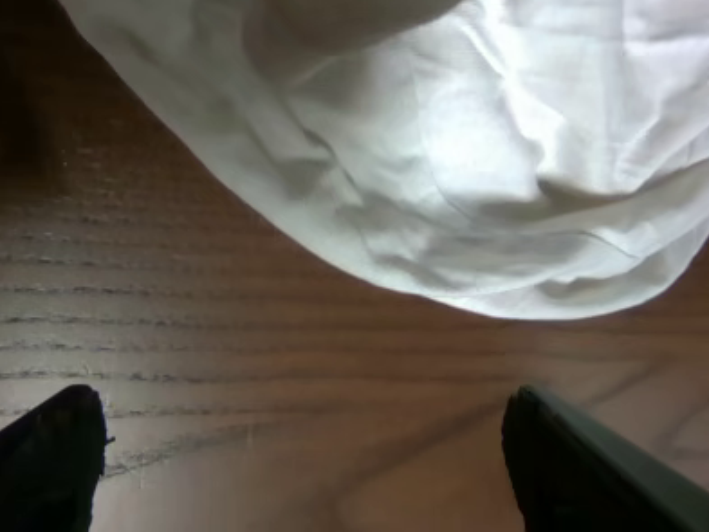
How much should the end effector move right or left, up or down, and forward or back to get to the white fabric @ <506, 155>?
0.061 meters to the right; 0.008 meters up; 0.097 meters forward

